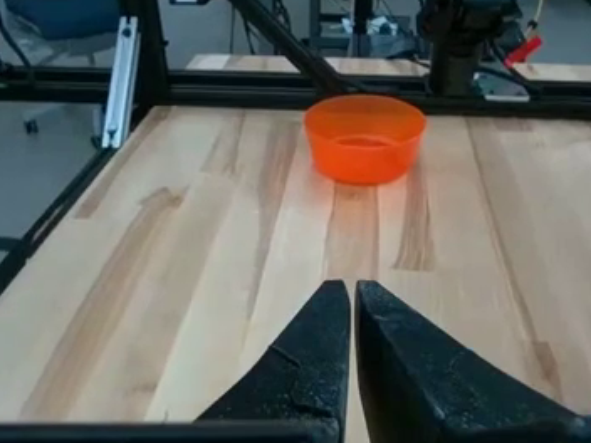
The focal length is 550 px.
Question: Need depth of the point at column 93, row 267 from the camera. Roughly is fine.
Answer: 42 centimeters

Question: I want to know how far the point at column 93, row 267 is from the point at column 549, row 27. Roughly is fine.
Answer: 373 centimeters

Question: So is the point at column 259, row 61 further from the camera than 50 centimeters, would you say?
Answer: yes

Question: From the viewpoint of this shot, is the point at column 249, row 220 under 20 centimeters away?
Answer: no

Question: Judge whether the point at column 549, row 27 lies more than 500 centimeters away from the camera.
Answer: no

